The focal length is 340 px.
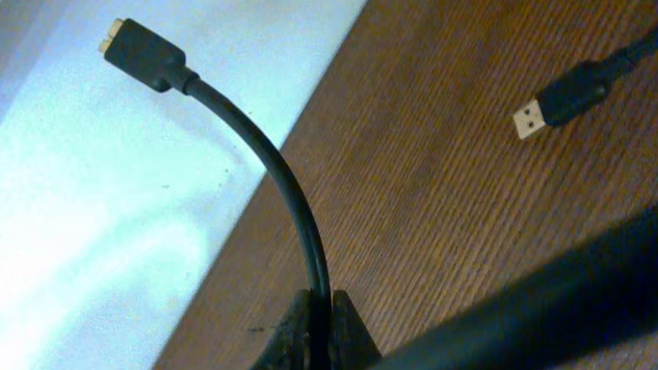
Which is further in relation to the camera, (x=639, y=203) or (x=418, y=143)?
(x=418, y=143)

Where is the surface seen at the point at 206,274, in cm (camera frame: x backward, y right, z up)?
(-23.1, -8.5, -6.2)

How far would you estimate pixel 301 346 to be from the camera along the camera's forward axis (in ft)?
0.207

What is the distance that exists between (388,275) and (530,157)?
85 mm

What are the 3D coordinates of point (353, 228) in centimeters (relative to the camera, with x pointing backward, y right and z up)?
(-18.6, 1.4, -2.4)

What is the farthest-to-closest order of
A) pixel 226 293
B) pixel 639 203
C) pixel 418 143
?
pixel 226 293 → pixel 418 143 → pixel 639 203

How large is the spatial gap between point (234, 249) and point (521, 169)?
0.575 feet

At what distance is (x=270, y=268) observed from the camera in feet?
0.672

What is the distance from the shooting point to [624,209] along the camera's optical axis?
0.129 m

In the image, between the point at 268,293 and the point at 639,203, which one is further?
the point at 268,293

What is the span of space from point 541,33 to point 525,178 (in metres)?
0.080

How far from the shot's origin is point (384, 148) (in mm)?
195

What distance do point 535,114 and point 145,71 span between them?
0.529 ft

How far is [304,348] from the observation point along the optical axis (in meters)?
0.063

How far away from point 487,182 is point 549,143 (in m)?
0.031

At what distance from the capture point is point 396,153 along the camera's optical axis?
189mm

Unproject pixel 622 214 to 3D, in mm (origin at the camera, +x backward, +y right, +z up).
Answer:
(-127, 110, -11)

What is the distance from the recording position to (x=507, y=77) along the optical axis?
0.172 m

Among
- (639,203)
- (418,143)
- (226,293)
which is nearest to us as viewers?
(639,203)

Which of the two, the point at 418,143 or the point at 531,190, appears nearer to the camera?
the point at 531,190

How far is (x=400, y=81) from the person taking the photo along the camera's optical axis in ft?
0.675

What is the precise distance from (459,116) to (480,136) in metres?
0.017

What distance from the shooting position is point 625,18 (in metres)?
0.154
